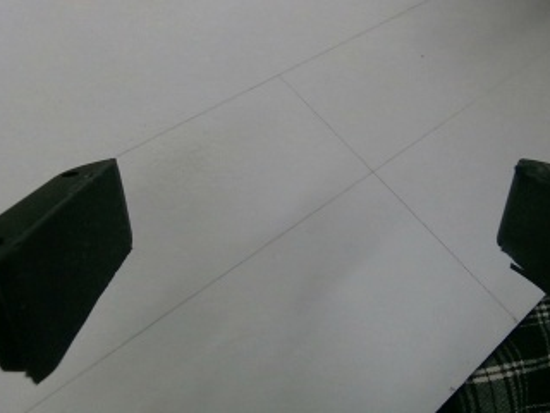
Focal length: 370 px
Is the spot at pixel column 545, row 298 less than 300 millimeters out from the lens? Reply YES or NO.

YES

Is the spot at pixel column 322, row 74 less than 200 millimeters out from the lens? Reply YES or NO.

NO

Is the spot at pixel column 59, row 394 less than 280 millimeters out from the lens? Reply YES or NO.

YES

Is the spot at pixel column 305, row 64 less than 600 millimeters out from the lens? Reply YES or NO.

YES

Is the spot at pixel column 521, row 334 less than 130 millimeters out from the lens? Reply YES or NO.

NO

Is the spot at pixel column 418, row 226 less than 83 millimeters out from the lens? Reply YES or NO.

NO

